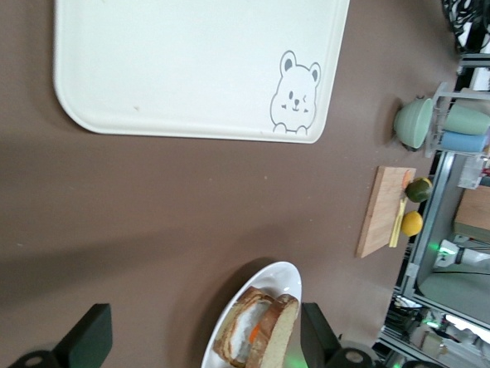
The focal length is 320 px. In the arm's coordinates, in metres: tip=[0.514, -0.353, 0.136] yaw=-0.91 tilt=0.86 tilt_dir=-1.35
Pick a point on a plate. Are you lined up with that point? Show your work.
Plate: at (278, 279)
Where the gripper would land if it went straight down: (82, 218)
Gap right in the image ≈ 0.246 m
Gap up in the image ≈ -0.199 m
Image right, in the arm's axes = (cos(yaw), sin(yaw)) = (cos(-0.91), sin(-0.91)) = (0.614, -0.790)
Image up, in the arm's axes = (-sin(yaw), cos(yaw)) = (0.790, 0.614)
Move = gap right × image right + gap up × image up = 0.246 × (0.614, -0.790) + (-0.199) × (0.790, 0.614) = (-0.006, -0.317) m
New position = tip + move = (0.514, -0.353) + (-0.006, -0.317) = (0.508, -0.670) m
Length of the move = √((-0.006)² + (-0.317)²) = 0.317 m
Lined up (within 0.02 m)? 0.317 ≥ 0.02, so no
